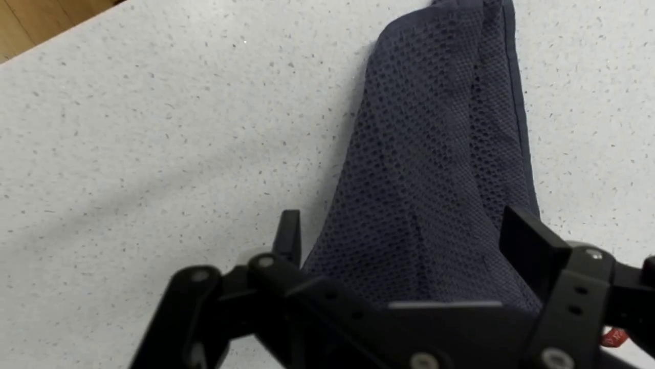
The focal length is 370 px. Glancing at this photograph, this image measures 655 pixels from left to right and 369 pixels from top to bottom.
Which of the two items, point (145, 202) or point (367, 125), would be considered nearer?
point (367, 125)

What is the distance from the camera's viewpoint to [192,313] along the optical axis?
0.295 feet

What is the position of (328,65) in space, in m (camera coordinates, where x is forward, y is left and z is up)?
(0.244, 0.001, 0.075)

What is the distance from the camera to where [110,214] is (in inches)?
10.16

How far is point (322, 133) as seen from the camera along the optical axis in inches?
10.07

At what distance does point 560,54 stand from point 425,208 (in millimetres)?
140

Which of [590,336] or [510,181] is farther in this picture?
[510,181]

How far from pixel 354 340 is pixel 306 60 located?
0.20m

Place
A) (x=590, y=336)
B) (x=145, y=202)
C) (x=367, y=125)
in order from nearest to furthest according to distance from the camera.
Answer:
(x=590, y=336)
(x=367, y=125)
(x=145, y=202)

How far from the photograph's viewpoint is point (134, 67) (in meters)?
0.23

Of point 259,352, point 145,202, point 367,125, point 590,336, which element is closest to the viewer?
point 590,336

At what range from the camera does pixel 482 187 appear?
27.2 cm

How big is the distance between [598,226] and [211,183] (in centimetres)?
30.0

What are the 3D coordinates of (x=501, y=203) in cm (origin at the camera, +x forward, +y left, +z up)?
(27.5, -12.5, -1.7)

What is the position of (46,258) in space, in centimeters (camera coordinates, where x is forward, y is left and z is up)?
(26.3, 20.0, -5.5)

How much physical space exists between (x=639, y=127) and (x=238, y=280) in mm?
312

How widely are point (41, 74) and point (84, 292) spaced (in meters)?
0.15

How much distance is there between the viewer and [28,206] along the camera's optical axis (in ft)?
0.82

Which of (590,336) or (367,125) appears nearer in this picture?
(590,336)

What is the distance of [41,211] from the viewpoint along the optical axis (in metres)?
0.25

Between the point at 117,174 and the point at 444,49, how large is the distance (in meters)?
0.23

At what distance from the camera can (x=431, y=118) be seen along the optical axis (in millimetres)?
244

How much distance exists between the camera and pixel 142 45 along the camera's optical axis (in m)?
0.23
